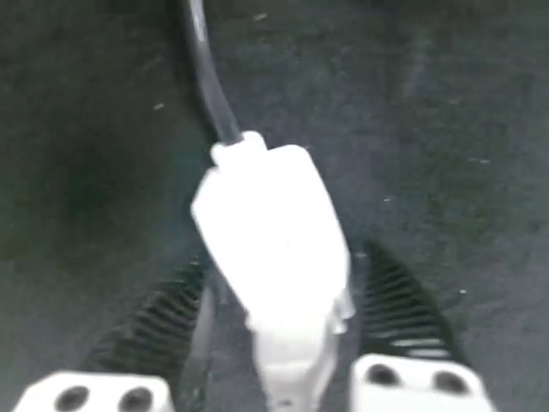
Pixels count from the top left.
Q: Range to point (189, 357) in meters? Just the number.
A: 0.085
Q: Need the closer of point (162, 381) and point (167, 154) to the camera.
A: point (162, 381)
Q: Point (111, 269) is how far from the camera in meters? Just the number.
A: 0.126
